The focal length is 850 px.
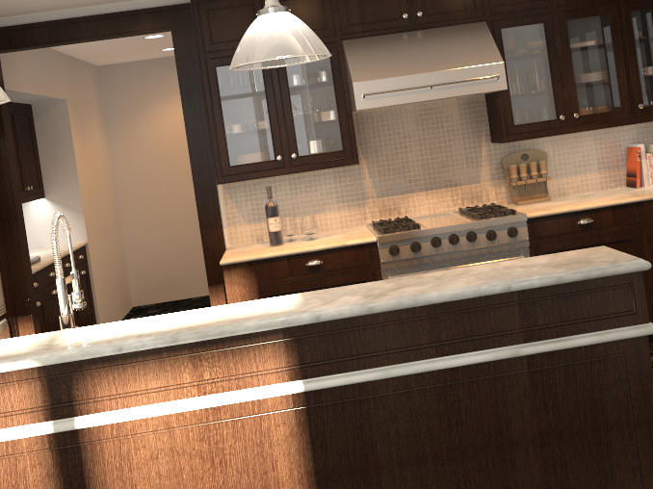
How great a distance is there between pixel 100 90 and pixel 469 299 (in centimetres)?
730

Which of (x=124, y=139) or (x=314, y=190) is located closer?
(x=314, y=190)

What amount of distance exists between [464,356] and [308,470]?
0.54 meters

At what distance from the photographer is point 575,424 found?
2484mm

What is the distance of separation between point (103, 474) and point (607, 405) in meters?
1.42

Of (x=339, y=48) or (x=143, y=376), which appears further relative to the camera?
(x=339, y=48)

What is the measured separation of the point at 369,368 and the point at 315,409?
189 millimetres

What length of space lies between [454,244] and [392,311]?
2.75 meters

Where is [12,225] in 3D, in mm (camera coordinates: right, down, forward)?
(-2036, -127, 5584)

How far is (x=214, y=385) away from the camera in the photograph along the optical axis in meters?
2.41

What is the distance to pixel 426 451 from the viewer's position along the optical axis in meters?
2.47

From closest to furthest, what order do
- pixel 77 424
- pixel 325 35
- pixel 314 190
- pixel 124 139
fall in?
1. pixel 77 424
2. pixel 325 35
3. pixel 314 190
4. pixel 124 139

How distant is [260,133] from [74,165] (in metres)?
2.85

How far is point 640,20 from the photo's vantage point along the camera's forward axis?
5.34 meters

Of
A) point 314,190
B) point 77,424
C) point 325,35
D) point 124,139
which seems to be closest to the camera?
point 77,424

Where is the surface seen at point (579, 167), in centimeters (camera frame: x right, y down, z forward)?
(172, -53, 574)

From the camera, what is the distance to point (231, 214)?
5653mm

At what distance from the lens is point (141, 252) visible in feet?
30.1

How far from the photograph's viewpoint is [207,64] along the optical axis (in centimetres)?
523

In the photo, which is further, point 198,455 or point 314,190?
point 314,190

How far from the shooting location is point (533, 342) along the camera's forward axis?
2.44 m

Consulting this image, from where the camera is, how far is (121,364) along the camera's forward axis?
2.39m

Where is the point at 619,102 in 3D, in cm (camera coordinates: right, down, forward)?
(190, -92, 540)
